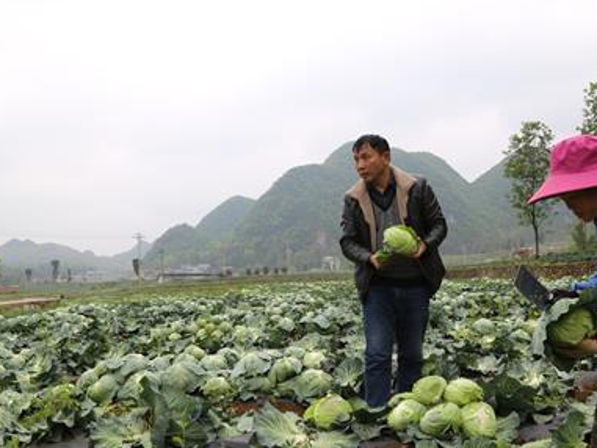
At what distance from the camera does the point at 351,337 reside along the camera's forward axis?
7438 mm

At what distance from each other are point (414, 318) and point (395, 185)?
111 cm

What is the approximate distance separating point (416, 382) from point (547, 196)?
225 cm

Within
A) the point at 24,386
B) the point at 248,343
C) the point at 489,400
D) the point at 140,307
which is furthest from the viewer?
the point at 140,307

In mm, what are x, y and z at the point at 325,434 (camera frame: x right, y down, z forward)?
(195, 1514, 4097)

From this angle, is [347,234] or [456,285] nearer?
[347,234]

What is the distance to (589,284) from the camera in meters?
3.16

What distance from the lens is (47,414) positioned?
15.5 ft

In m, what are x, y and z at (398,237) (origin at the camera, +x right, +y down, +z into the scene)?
(0.77, 0.10, 4.35)

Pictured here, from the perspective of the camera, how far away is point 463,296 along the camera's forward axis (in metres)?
12.0

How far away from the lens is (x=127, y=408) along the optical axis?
5095 mm

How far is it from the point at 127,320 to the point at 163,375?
8.07 metres

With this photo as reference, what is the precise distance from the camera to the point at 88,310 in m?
13.9

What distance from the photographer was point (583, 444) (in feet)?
10.8

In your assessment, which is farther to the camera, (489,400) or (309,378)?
(309,378)

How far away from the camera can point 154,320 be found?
41.0 feet

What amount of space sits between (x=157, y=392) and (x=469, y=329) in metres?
5.22

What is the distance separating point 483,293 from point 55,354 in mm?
9033

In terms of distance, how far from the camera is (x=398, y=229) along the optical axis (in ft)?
14.4

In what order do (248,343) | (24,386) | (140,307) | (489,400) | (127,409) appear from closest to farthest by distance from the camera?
(489,400) → (127,409) → (24,386) → (248,343) → (140,307)

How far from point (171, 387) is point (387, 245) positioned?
1896 millimetres

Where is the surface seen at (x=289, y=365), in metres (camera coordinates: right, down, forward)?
(-0.08, 1.39, 5.65)

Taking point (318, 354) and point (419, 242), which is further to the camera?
point (318, 354)
